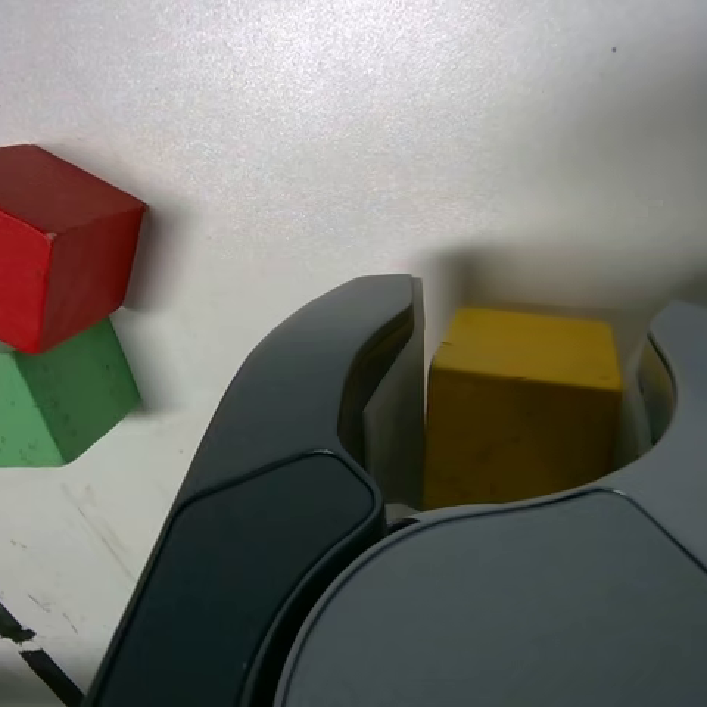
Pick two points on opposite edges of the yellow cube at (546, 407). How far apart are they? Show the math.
Real size ≈ 3.8 cm
Edges: (429, 407), (620, 407)
Size in the image = 620 - 429 = 191 px
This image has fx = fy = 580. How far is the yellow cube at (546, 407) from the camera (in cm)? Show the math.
Distance from the camera = focal length · real size / size in the image = 580 · 3.8 / 191 = 11.5 cm
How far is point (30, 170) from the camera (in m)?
0.164
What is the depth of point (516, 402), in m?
0.117
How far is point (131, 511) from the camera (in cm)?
24.4
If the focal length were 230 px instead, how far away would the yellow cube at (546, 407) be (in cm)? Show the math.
Distance from the camera = focal length · real size / size in the image = 230 · 3.8 / 191 = 4.6 cm
